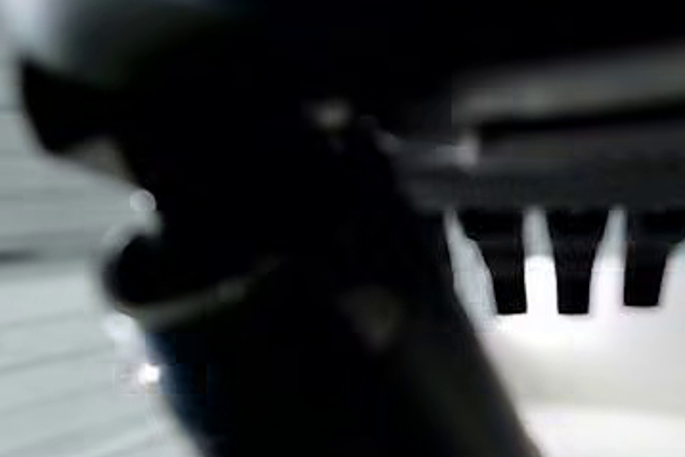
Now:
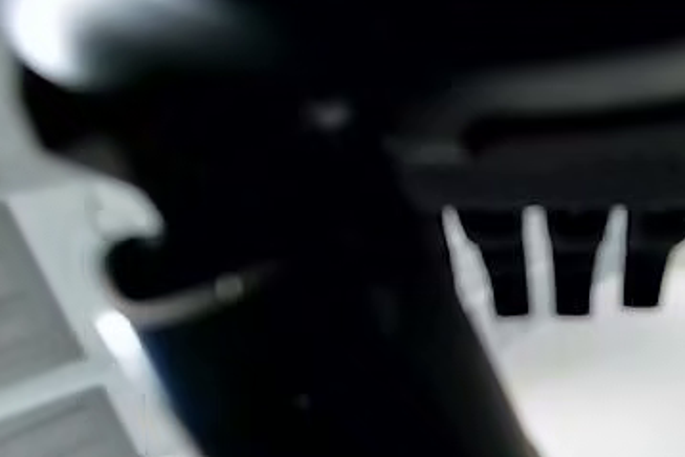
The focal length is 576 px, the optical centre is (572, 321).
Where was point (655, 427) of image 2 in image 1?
out of view
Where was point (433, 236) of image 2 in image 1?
on the gripper
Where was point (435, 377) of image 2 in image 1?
on the gripper
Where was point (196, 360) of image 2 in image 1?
on the gripper
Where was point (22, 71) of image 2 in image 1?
on the gripper
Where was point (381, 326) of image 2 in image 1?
on the gripper
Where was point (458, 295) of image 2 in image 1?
on the gripper
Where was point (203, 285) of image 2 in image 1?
on the gripper
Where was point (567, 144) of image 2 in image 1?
on the gripper
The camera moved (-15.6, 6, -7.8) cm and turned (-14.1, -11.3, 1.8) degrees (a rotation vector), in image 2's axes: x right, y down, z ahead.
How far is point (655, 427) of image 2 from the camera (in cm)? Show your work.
Match in image 1: out of view, so can't triangulate
Depth ≈ 114.2 cm
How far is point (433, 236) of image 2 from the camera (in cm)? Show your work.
Match in image 1: it moves with the camera, so can't triangulate
Depth ≈ 6.0 cm
